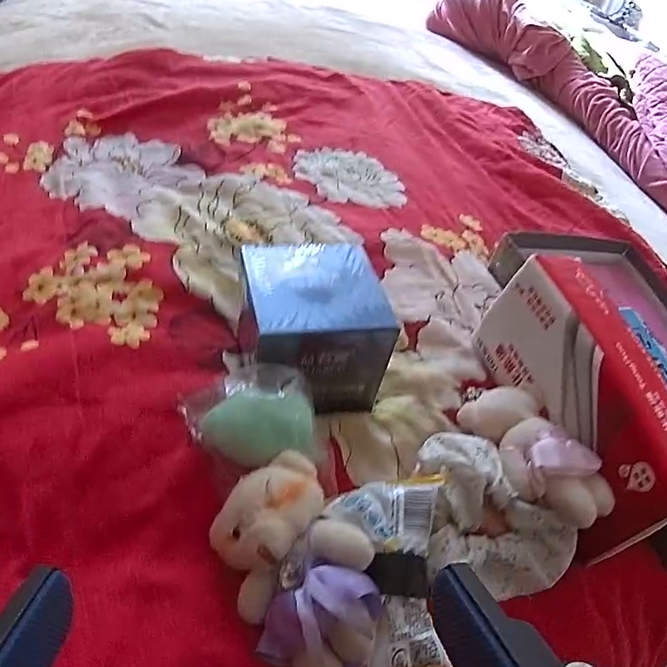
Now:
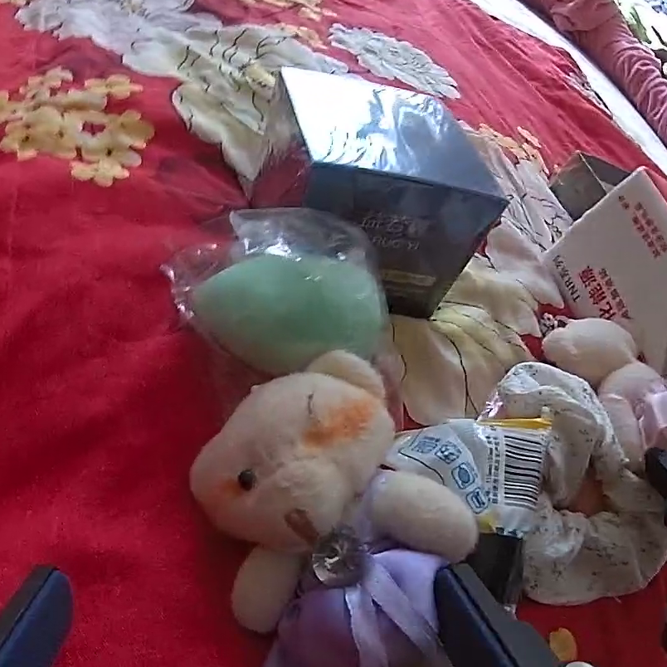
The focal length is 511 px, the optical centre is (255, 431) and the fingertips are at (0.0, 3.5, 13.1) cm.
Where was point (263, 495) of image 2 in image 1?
[245, 540]
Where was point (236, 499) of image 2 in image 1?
[232, 545]
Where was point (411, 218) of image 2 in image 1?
[335, 352]
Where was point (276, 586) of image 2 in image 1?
[262, 595]
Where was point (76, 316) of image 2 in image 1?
[128, 442]
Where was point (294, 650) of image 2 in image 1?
[273, 631]
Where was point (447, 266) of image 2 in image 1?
[371, 376]
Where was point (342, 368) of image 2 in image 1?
[289, 462]
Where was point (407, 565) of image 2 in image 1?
[328, 573]
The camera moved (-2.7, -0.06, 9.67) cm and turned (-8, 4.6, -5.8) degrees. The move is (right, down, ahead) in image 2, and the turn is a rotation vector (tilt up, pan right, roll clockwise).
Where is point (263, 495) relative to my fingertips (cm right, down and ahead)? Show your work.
In image 1: (245, 540)
Lens distortion: small
Corrected for the turn = (245, 540) rotated by (8, -4.6, 5.8) degrees = (197, 464)
Parallax in x = 197 - 263 = -66 px
Pixels from centre = 197 - 255 = -58 px
Depth = (focal length · move right - pixels from centre · move ahead) / parallax = (511 · (-2.7) - (-58) · 9.67) / (-66) = (-1379.7 - (-560.86)) / (-66) = -818.84 / (-66) = 12.4 cm
Right of the camera = (x - centre x) · depth / focal length = (263 - 255) · 12.4 / 511 = 0.2 cm
Down from the camera = (y - centre y) · depth / focal length = (495 - 431) · 12.4 / 511 = 1.6 cm
Offset = (right, down, depth) - fingertips = (0.2, 1.6, 12.4) - (0.0, 3.5, 13.1) = (0.2, -1.9, -0.7) cm
Between the fingers? no
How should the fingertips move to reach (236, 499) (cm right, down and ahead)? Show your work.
In image 1: (232, 545)
Lens distortion: small
Corrected for the turn = (232, 545) rotated by (8, -4.6, 5.8) degrees = (184, 468)
Parallax in x = 184 - 236 = -52 px
Pixels from centre = 184 - 255 = -71 px
Depth = (focal length · move right - pixels from centre · move ahead) / parallax = (511 · (-2.7) - (-71) · 9.67) / (-52) = (-1379.7 - (-686.57)) / (-52) = -693.13 / (-52) = 13.3 cm
Right of the camera = (x - centre x) · depth / focal length = (236 - 255) · 13.3 / 511 = -0.5 cm
Down from the camera = (y - centre y) · depth / focal length = (499 - 431) · 13.3 / 511 = 1.8 cm
Offset = (right, down, depth) - fingertips = (-0.5, 1.8, 13.3) - (0.0, 3.5, 13.1) = (-0.5, -1.7, 0.2) cm
Between the fingers? maybe
